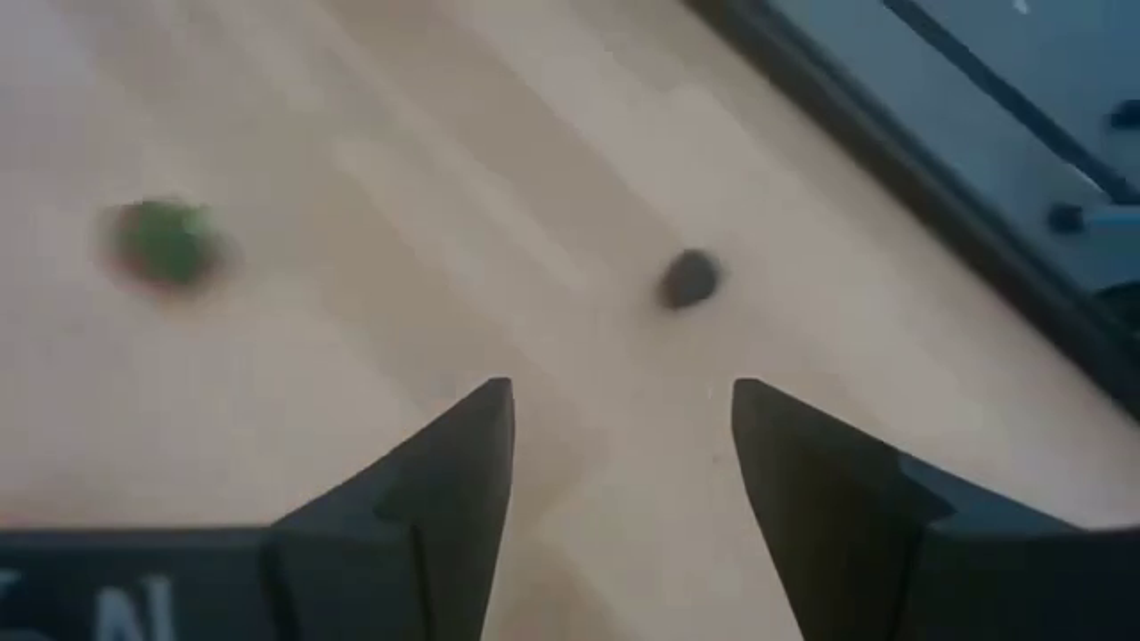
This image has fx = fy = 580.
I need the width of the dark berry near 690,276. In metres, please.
0.032m
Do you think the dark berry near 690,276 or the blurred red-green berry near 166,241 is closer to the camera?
the blurred red-green berry
